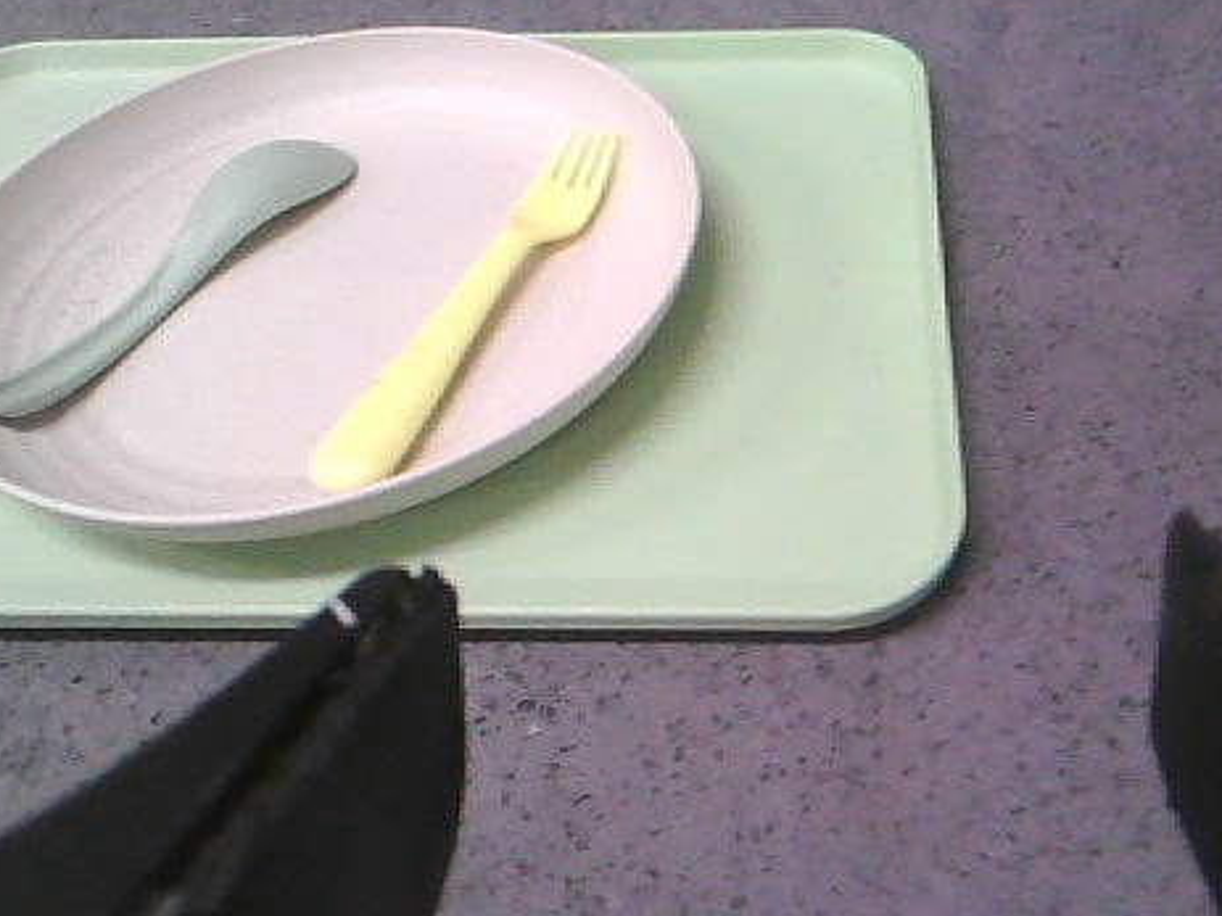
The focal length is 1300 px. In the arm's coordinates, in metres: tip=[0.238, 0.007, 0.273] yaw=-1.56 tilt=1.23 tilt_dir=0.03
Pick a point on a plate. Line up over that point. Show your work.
Plate: at (191, 442)
Where the gripper would land: below the picture
Gap right in the picture ≈ -0.178 m
Gap up in the picture ≈ 0.185 m
Picture right, in the arm's axes = (cos(yaw), sin(yaw)) = (cos(-1.56), sin(-1.56)) = (0.011, -1.000)
Picture up, in the arm's axes = (-sin(yaw), cos(yaw)) = (1.000, 0.011)
Move = gap right · picture right + gap up · picture up = -0.178 · (0.011, -1.000) + 0.185 · (1.000, 0.011) = (0.183, 0.180) m
Target = tip + move = (0.238, 0.007) + (0.183, 0.180) = (0.421, 0.187) m
Distance to move = √(0.183² + 0.180²) = 0.257 m
Lined up already (within 0.02 m)? 0.257 ≥ 0.02, so no
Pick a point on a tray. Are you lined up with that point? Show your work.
Tray: at (766, 476)
Where the gripper would land: below the picture
Gap right in the picture ≈ -0.018 m
Gap up in the picture ≈ 0.166 m
Picture right, in the arm's axes = (cos(yaw), sin(yaw)) = (cos(-1.56), sin(-1.56)) = (0.011, -1.000)
Picture up, in the arm's axes = (-sin(yaw), cos(yaw)) = (1.000, 0.011)
Move = gap right · picture right + gap up · picture up = -0.018 · (0.011, -1.000) + 0.166 · (1.000, 0.011) = (0.166, 0.020) m
Target = tip + move = (0.238, 0.007) + (0.166, 0.020) = (0.404, 0.027) m
Distance to move = √(0.166² + 0.020²) = 0.167 m
Lined up (within 0.02 m)? 0.167 ≥ 0.02, so no
